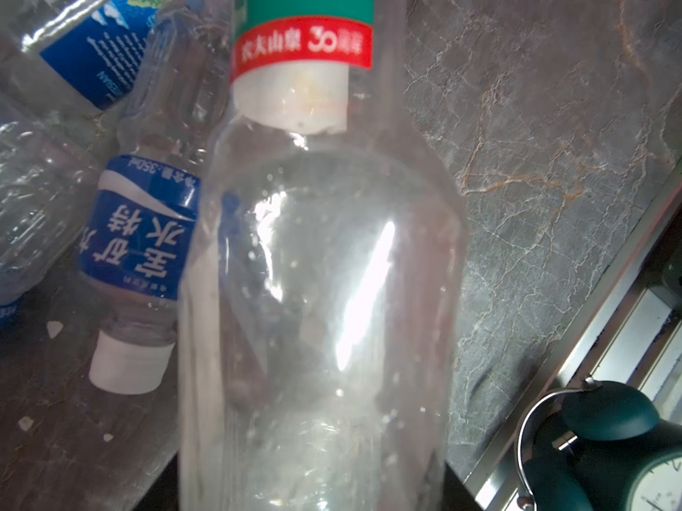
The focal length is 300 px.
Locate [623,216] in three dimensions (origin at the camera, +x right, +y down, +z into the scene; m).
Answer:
(0.183, -0.024, 0.222)

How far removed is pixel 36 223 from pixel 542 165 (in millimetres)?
281

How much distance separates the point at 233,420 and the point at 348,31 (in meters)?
0.094

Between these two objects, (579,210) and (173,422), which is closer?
(173,422)

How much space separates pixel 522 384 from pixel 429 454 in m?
0.074

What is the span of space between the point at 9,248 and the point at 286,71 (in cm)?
13.7

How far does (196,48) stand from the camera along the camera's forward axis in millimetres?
118

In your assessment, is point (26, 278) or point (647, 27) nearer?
point (26, 278)

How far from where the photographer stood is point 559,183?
0.705 feet

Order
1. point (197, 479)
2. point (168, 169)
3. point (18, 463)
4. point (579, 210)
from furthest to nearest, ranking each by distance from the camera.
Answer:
point (579, 210), point (18, 463), point (168, 169), point (197, 479)

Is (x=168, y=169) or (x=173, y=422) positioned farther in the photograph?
(x=173, y=422)

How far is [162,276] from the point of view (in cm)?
10.9

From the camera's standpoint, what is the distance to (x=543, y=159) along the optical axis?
214mm

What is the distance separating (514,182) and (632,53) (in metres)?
0.126

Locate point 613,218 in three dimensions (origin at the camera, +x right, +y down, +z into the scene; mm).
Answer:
(176, -23, 220)

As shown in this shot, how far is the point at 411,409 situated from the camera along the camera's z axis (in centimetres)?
15.4

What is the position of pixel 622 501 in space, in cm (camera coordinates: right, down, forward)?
(12.0, 10.0, 14.8)

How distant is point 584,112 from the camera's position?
222mm

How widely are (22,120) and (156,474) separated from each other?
0.173m

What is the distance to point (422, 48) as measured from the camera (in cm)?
20.4

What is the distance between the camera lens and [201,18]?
12.0 centimetres

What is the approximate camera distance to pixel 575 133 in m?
0.220

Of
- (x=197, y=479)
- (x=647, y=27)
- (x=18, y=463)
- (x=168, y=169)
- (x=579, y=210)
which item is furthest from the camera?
(x=647, y=27)
